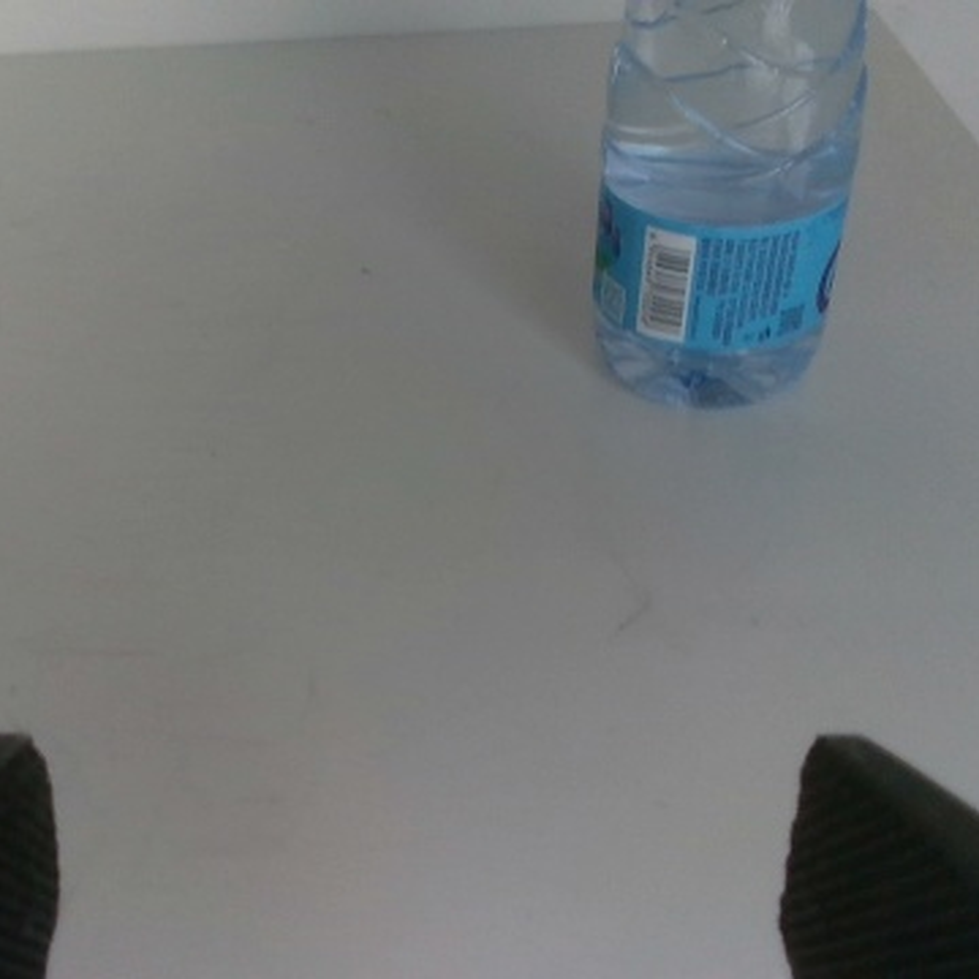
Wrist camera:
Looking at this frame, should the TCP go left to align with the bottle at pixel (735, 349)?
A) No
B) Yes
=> A)
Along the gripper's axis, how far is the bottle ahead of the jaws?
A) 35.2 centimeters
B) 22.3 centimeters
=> B)
